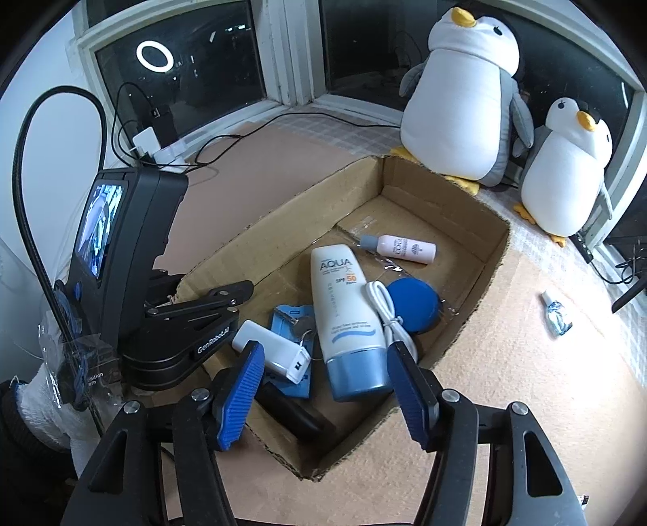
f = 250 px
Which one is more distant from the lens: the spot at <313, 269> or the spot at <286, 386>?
spot at <313, 269>
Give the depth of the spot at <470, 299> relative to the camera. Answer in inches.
7.3
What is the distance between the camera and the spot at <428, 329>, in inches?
7.7
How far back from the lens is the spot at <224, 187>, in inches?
13.3
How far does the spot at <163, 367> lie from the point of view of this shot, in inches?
3.6
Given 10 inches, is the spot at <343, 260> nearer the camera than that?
Yes.
